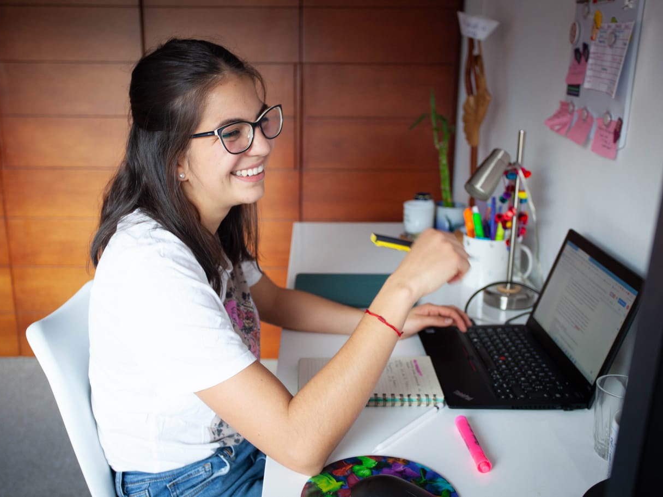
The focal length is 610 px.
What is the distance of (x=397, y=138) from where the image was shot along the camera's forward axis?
273 cm

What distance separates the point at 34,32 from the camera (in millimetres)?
2590

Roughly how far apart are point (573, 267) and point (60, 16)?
2.38m

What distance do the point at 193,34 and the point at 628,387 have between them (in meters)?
2.54

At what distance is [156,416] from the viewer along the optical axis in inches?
39.3

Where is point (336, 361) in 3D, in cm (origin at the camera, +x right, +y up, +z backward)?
(1, -17, -90)

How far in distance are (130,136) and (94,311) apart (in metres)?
0.34

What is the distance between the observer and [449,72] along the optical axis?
2.64 meters

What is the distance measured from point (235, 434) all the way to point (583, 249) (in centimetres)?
75

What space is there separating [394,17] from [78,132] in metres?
1.48

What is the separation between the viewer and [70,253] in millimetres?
2861

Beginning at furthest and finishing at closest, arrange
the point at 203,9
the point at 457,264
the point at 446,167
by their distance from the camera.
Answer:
the point at 203,9 > the point at 446,167 > the point at 457,264

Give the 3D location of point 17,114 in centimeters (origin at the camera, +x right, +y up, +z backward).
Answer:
(-139, 59, -268)

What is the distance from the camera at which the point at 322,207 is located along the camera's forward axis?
2820 millimetres

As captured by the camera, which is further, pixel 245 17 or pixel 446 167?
pixel 245 17

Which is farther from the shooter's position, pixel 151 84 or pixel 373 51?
pixel 373 51

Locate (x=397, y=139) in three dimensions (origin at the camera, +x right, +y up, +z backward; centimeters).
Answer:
(30, 49, -273)

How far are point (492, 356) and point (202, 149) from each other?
2.13 ft

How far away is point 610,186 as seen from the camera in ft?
3.99

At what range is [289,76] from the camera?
264cm

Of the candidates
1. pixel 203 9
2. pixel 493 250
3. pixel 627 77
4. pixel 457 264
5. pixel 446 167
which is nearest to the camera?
pixel 457 264

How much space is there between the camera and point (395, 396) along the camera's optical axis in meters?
1.01
